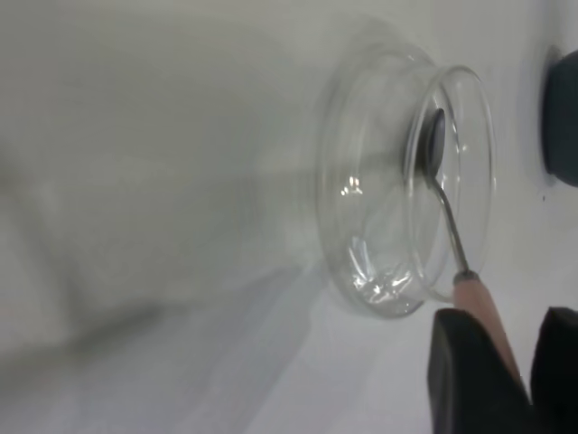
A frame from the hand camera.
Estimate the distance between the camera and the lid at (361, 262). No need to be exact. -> Approximately 190 mm.
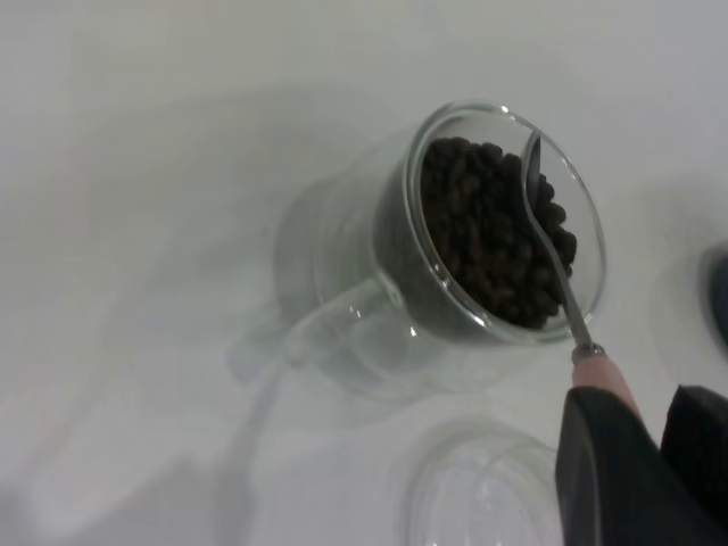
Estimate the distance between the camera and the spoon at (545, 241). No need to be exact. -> Approximately 242 mm.
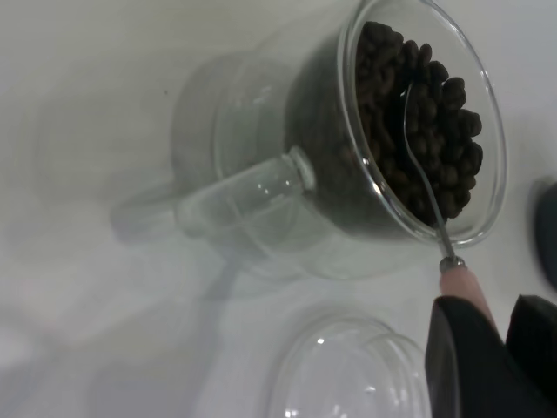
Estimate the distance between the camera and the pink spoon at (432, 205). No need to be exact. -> Approximately 171 mm.
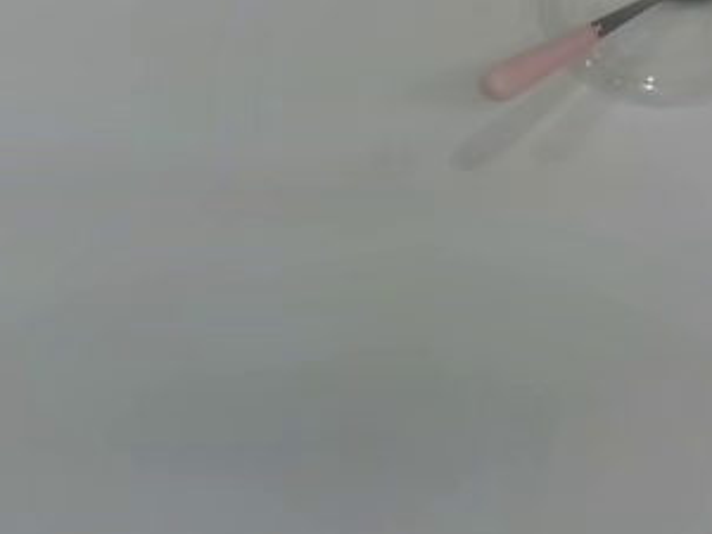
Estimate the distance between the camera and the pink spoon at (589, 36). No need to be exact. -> Approximately 574 mm.
